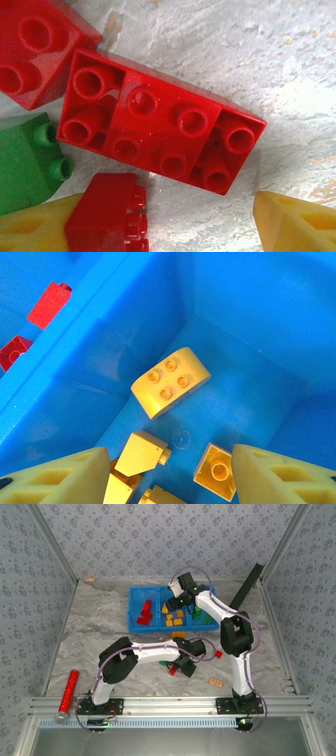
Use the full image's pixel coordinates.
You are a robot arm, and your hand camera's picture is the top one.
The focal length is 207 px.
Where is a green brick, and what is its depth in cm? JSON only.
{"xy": [29, 163], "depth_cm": 7.5}
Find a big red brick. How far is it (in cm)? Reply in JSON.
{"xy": [157, 128], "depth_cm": 6.6}
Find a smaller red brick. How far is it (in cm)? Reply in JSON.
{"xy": [108, 212], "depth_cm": 7.0}
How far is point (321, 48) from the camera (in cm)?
7.5
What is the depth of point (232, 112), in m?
0.066
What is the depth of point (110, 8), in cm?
7.2
